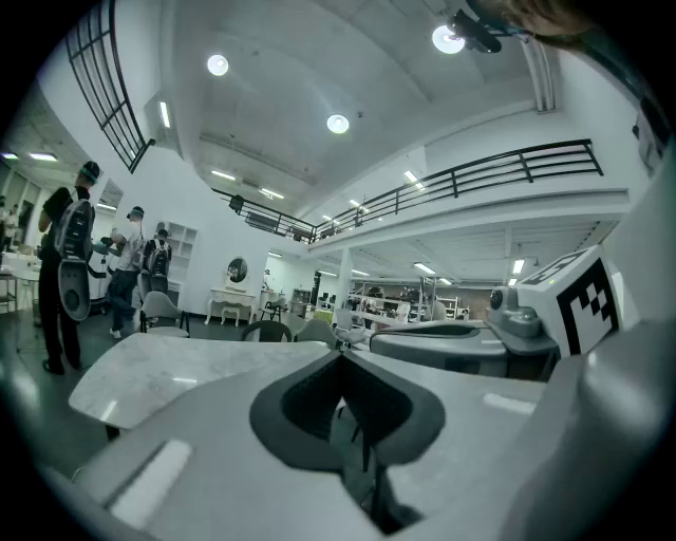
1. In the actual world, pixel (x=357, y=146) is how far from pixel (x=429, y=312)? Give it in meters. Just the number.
5.056
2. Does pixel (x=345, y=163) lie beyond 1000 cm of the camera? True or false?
false
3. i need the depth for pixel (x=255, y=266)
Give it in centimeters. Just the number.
362.1
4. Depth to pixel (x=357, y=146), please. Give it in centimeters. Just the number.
420.6
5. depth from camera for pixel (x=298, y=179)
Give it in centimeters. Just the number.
627.0
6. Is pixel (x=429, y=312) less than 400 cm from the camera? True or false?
true
